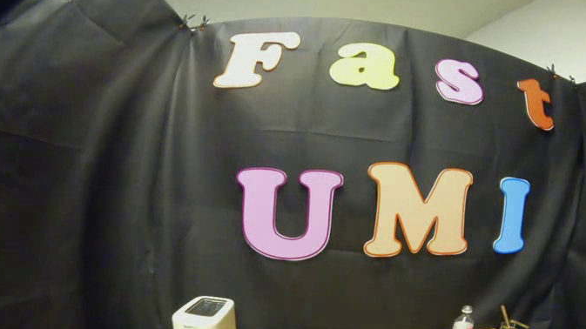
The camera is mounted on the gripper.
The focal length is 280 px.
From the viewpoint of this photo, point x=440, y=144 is 79.3 centimetres away.
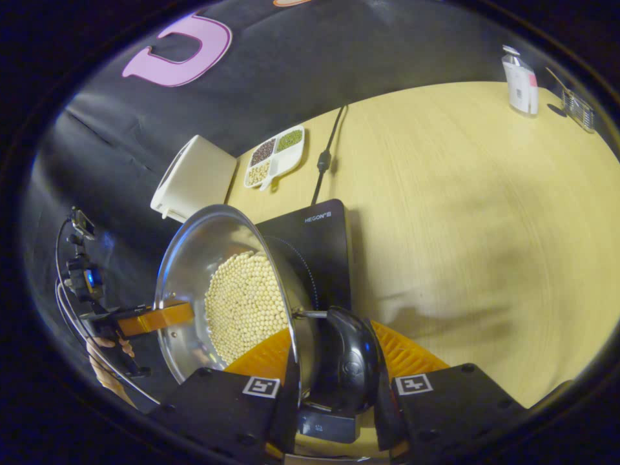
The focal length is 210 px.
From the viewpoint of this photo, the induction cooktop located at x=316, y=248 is 22.2 centimetres away.
